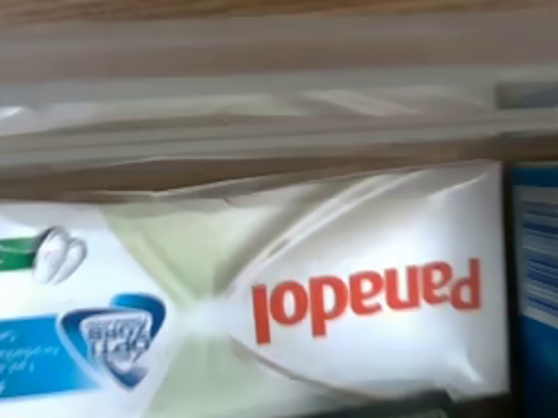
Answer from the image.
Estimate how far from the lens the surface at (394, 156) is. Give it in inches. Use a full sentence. The surface at (394, 156) lies at roughly 5.9in from the camera.
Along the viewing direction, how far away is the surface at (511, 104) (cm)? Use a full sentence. The distance between the lens and the surface at (511, 104) is 15.2cm.
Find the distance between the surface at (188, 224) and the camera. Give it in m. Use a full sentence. The surface at (188, 224) lies at roughly 0.131m from the camera.
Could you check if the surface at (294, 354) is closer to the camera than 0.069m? No
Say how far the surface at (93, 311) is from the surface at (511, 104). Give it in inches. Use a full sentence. Between the surface at (93, 311) and the surface at (511, 104), the distance is 4.3in.
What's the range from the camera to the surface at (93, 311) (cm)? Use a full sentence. Measured from the camera, the surface at (93, 311) is 13.0cm away.
